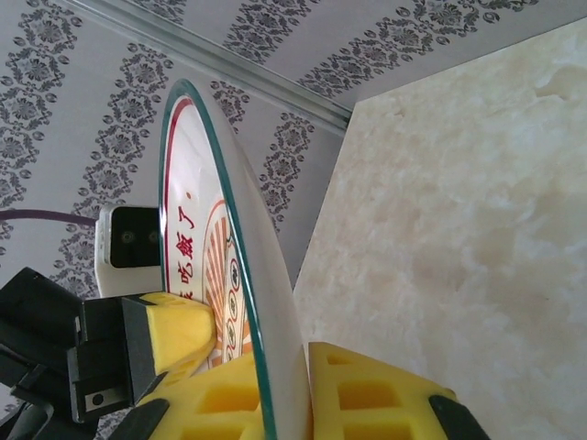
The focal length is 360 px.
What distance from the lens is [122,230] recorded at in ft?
0.775

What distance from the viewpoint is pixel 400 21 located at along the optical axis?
1.229 feet

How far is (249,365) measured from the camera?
0.252ft

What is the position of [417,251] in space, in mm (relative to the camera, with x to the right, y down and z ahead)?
(131, 29, 380)

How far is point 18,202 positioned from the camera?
529 mm

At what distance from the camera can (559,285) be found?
0.806 feet

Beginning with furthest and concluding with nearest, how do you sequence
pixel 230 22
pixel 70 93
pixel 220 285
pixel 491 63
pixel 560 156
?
pixel 70 93, pixel 230 22, pixel 491 63, pixel 560 156, pixel 220 285

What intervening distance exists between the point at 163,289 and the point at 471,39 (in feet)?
1.221

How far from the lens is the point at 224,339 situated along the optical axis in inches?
6.47

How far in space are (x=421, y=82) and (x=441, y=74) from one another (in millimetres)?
34

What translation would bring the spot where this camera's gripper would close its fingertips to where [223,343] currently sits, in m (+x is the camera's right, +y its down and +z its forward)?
(-0.033, 0.020, 0.073)

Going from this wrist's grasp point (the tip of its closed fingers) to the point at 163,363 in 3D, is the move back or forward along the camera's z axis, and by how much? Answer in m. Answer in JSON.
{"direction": "forward", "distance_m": 0.078}

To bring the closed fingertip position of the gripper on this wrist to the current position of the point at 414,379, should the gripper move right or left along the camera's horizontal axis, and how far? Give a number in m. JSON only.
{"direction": "right", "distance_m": 0.023}

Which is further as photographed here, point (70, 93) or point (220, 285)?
point (70, 93)

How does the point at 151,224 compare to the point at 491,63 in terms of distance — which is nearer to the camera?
the point at 151,224

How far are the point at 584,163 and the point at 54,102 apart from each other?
64.1 centimetres

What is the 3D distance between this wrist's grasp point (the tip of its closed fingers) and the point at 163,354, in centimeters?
10.4

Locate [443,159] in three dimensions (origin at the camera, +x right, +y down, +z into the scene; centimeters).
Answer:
(16.1, -7.0, 38.7)

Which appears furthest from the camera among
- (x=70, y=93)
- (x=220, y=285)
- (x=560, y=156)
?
(x=70, y=93)

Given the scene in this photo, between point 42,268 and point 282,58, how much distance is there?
489mm

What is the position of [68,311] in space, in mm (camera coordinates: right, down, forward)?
(-170, 66, 269)

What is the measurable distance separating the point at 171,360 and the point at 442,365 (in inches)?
9.49

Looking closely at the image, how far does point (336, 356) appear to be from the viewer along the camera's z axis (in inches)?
3.19

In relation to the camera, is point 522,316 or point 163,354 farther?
point 522,316

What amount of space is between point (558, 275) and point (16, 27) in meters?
0.700

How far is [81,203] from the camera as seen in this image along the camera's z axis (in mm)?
559

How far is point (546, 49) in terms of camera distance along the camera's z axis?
311 millimetres
